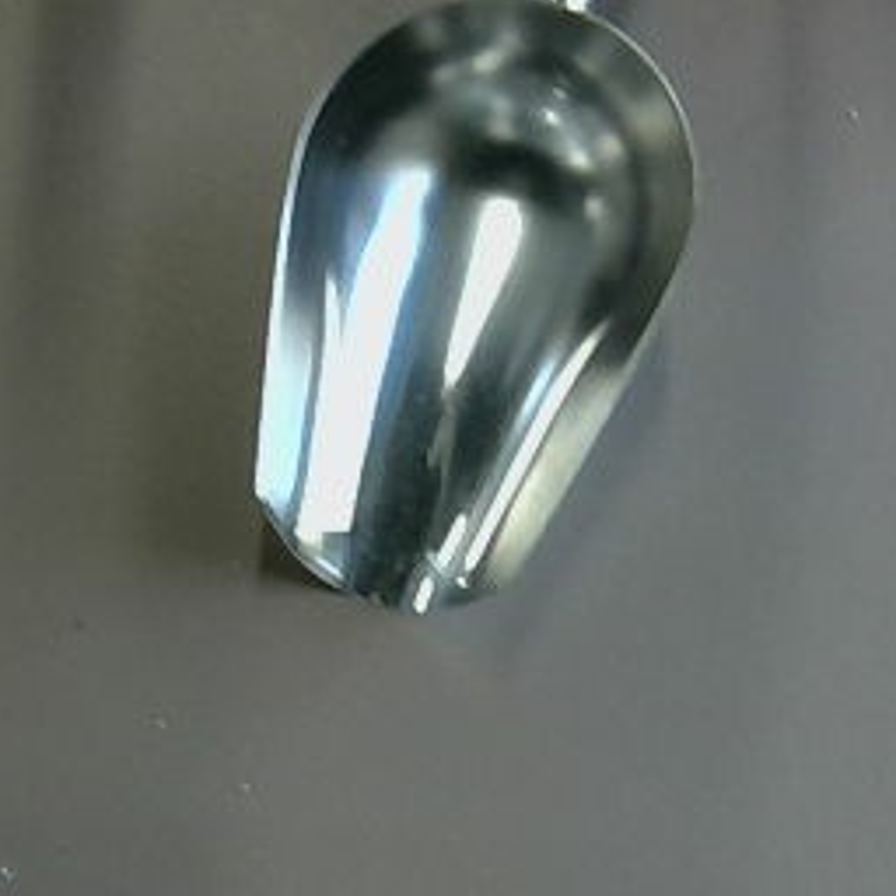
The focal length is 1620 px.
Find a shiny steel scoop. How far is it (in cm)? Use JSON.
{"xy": [484, 236], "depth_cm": 40.1}
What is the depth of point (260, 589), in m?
0.411
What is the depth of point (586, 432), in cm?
38.9
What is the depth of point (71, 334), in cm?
42.5
